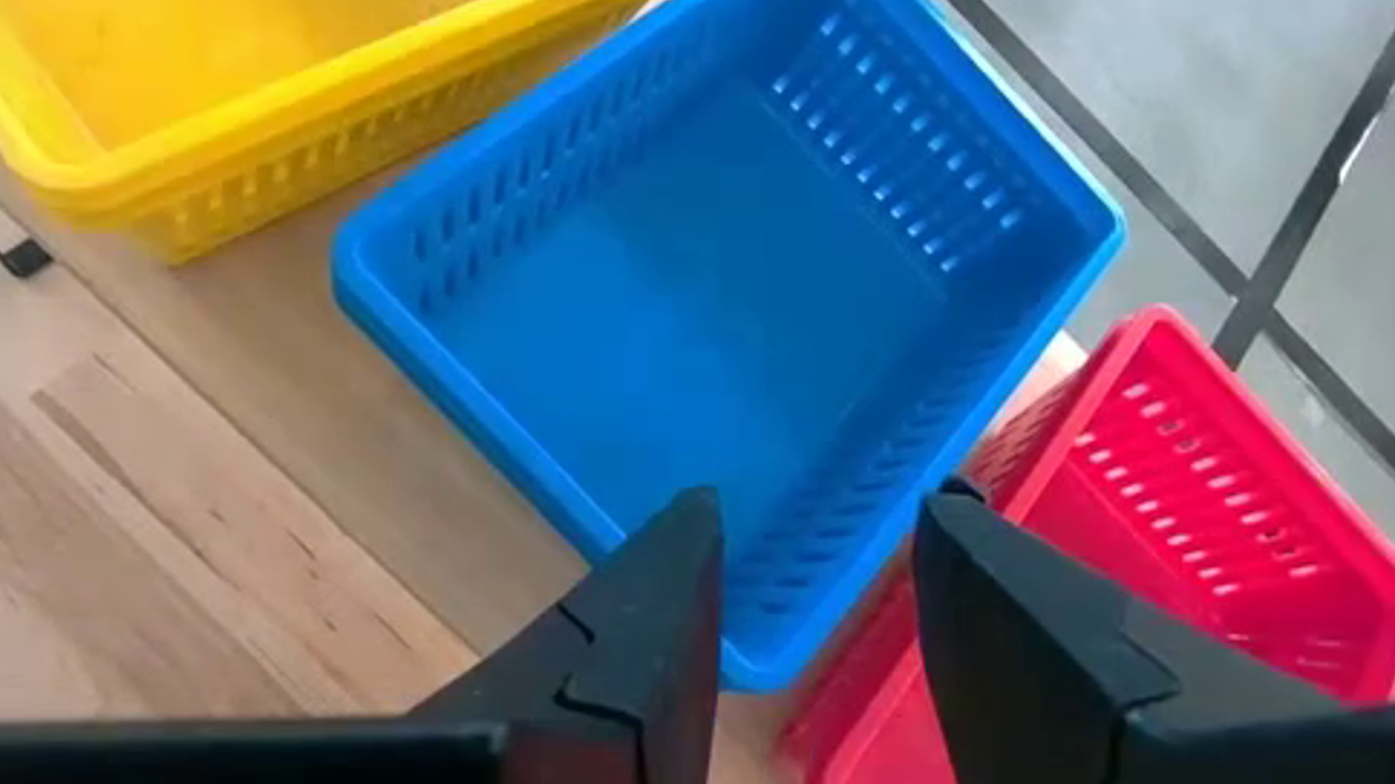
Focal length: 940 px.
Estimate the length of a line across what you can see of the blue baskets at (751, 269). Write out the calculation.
Physical span ≈ 11.4 cm
Edges: (559, 73), (949, 471)
Span in the image = √((949 - 559)² + (471 - 73)²) = 557 px
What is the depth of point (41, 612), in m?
0.309
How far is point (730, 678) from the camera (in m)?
0.169
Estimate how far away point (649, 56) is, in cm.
20.9
